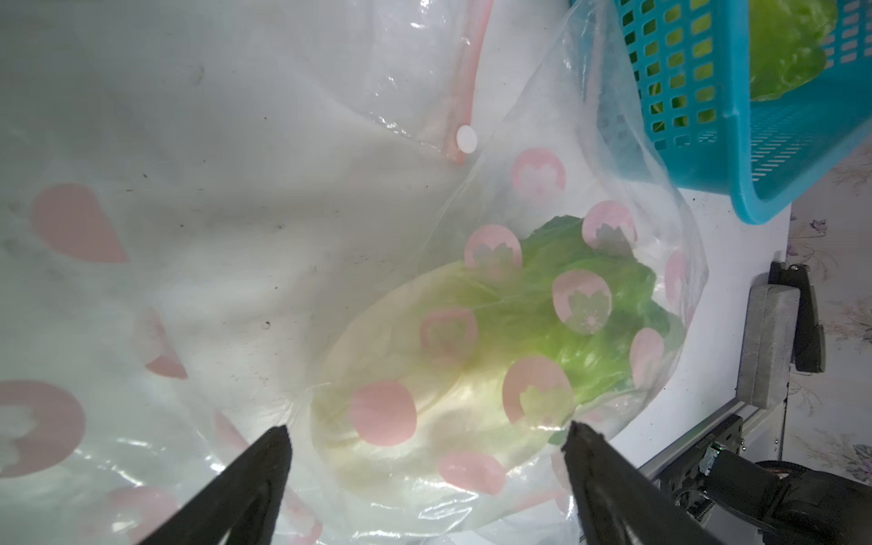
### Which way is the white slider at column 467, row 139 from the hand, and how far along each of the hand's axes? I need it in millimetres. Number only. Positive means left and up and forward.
-23, 69, 141

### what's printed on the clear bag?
pink dots, some with a cutout shape

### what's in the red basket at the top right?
basket is blue, leafy greens inside

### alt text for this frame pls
A robot gripper above a leafy vegetable in a clear zip bag, with a plastic basket nearby.

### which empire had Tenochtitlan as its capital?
Tenochtitlan was the capital of the Aztec Empire.

